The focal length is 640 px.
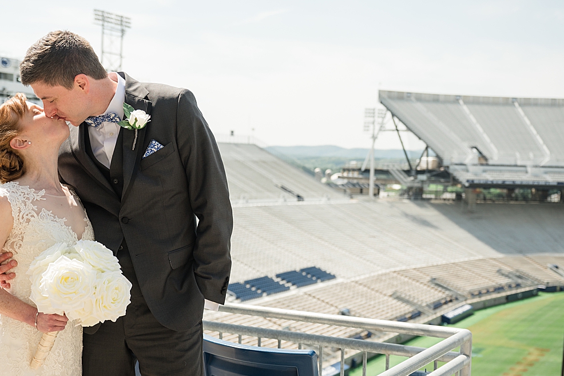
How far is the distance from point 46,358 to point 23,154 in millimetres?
758

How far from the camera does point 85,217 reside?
7.88ft

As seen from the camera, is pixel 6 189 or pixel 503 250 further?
pixel 503 250

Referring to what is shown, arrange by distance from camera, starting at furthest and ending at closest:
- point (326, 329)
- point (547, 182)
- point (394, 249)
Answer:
point (547, 182) → point (394, 249) → point (326, 329)

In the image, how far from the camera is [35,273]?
2156 millimetres

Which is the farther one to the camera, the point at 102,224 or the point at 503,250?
the point at 503,250

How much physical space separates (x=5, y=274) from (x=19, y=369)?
0.36 m

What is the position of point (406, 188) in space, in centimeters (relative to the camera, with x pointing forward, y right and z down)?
(4540, 871, 5)

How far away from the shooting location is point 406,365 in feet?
7.80

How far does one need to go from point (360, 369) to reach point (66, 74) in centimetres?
1904

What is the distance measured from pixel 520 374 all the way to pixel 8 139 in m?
19.5

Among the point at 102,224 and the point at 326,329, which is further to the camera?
the point at 326,329

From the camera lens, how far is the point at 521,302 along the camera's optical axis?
2863 cm

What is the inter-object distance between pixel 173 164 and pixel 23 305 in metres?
0.74

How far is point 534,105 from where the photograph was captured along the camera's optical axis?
46.2 meters

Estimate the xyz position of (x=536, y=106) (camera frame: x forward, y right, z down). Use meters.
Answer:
(46.12, 17.84, -5.73)

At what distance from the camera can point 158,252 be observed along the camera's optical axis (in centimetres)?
218

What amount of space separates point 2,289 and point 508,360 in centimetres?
2064

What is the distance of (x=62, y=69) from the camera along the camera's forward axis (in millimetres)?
2084

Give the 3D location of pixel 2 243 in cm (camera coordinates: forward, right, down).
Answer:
(221, -99, 20)

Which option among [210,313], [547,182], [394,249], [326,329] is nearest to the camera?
[210,313]

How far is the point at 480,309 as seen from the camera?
1075 inches

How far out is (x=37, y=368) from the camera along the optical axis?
90.6 inches
